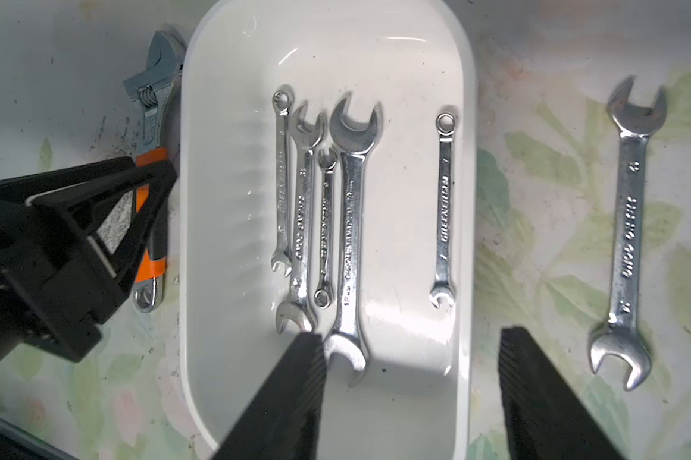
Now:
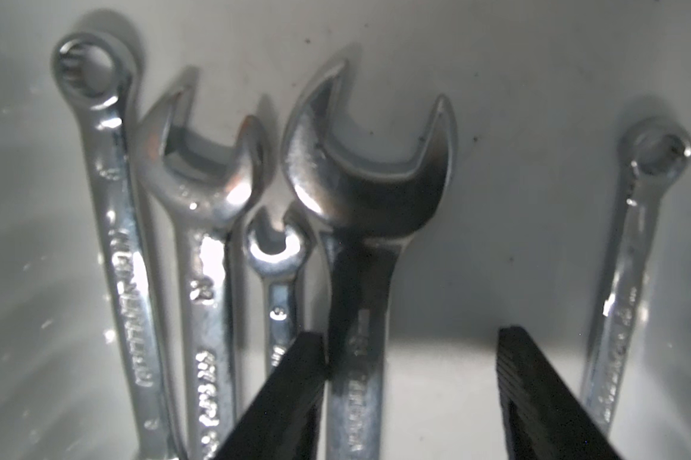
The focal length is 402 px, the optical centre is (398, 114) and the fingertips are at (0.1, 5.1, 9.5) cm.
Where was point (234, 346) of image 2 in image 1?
[310, 196]
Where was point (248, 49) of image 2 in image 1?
[322, 93]
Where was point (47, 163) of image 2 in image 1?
[265, 128]
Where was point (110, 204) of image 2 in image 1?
[280, 143]
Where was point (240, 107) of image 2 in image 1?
[318, 111]
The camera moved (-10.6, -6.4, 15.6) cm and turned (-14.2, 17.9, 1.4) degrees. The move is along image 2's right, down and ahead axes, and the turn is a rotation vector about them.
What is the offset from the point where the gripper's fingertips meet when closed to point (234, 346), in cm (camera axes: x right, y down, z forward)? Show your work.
In image 1: (310, 196)
Lens distortion: small
Without the rotation = (310, 196) rotated by (14.2, -17.9, -1.4) degrees = (168, 102)
Shift in y = 102 - 346 = -244 px
Pixels from centre = 102 - 114 = -12 px
Depth = (focal length × move down - pixels from centre × move ahead) / shift = (402 × (-6.4) - (-12) × 15.6) / (-244) = (-2572.8 - (-187.2)) / (-244) = -2385.6 / (-244) = 9.8 cm
Right of the camera ≈ -4.0 cm
Down from the camera ≈ 5.3 cm
Offset = (right, down, depth) - fingertips = (-4.0, 5.3, 9.8) - (0.1, 5.1, 9.5) = (-4.1, 0.2, 0.3) cm
Would the fingertips close on that exact spot? maybe
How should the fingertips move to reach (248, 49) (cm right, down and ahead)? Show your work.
In image 1: (322, 93)
Lens distortion: small
Without the rotation = (322, 93) rotated by (14.2, -17.9, -1.4) degrees = (168, -16)
Shift in x = 168 - 248 = -80 px
Pixels from centre = 168 - 398 = -230 px
Depth = (focal length × move right - pixels from centre × move ahead) / shift = (402 × (-10.6) - (-230) × 15.6) / (-80) = (-4261.2 - (-3588)) / (-80) = -673.2 / (-80) = 8.4 cm
Right of the camera = (x - centre x) × depth / focal length = (248 - 398) × 8.4 / 402 = -3.1 cm
Down from the camera = (y - centre y) × depth / focal length = (49 - 114) × 8.4 / 402 = -1.4 cm
Offset = (right, down, depth) - fingertips = (-3.1, -1.4, 8.4) - (0.1, 5.1, 9.5) = (-3.2, -6.5, -1.1) cm
Would the fingertips close on that exact spot? no
